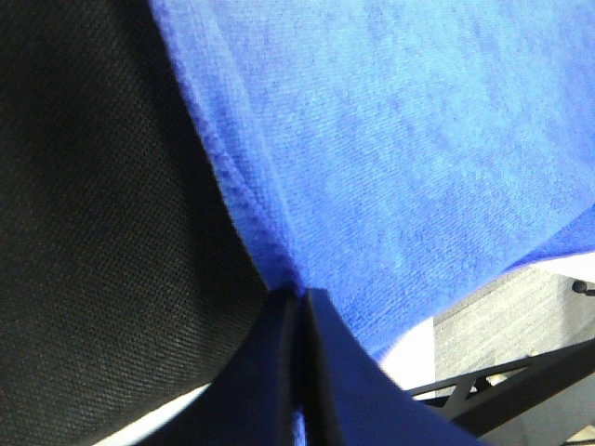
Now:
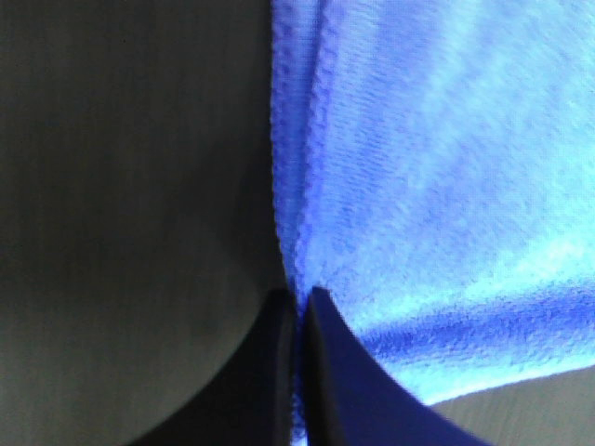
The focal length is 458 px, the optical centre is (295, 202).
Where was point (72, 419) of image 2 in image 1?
out of view
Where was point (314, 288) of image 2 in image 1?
on the gripper
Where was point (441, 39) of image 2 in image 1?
out of view
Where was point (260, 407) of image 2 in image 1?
on the gripper
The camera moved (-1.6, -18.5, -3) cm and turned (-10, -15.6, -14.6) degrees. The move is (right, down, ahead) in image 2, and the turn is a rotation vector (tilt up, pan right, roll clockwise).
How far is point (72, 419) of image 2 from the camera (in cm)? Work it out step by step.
Same point in image 1: out of view, so can't triangulate
Depth by eye ~ 12.9 cm
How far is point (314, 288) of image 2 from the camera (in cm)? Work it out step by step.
Same point in image 1: it moves with the camera, so can't triangulate
Depth by eye ~ 11.7 cm
